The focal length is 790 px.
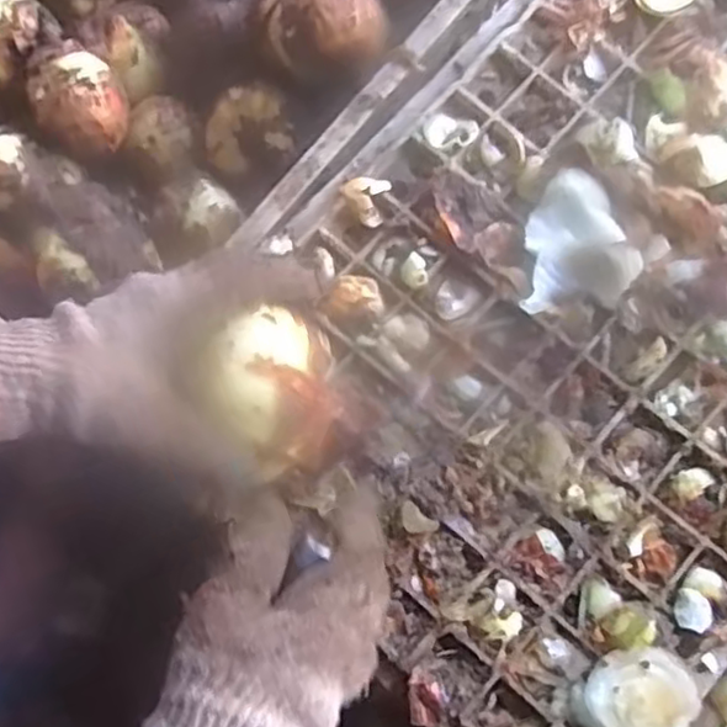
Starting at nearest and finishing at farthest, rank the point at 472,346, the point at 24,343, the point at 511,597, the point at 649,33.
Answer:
1. the point at 24,343
2. the point at 511,597
3. the point at 472,346
4. the point at 649,33

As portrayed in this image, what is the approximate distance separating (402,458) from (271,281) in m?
0.132

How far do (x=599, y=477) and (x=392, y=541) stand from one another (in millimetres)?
122

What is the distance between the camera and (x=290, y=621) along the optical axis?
0.301m

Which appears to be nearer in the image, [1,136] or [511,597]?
[511,597]

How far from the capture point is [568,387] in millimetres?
460

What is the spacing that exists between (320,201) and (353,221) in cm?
2.4

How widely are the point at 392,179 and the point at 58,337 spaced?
0.830 ft

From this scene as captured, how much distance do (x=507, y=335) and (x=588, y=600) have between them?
0.511ft

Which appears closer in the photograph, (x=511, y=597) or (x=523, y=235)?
(x=511, y=597)

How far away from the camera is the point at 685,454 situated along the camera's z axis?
45.0cm

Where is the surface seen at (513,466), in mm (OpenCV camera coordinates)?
(83, 59, 443)

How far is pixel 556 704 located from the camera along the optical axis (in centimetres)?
39.9

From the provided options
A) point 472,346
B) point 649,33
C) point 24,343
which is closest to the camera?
point 24,343

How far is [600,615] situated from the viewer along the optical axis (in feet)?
1.365

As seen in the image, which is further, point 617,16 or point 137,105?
point 137,105

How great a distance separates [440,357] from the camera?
1.514 ft

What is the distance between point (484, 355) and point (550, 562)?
123 millimetres

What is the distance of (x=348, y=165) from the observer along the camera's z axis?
50.0cm

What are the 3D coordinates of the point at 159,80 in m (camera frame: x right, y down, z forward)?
(-0.164, -0.223, 0.645)

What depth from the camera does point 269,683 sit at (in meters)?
0.293

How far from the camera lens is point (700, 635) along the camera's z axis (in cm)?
41.0

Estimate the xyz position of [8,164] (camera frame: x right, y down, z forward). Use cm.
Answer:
(-26.2, -14.4, 58.0)
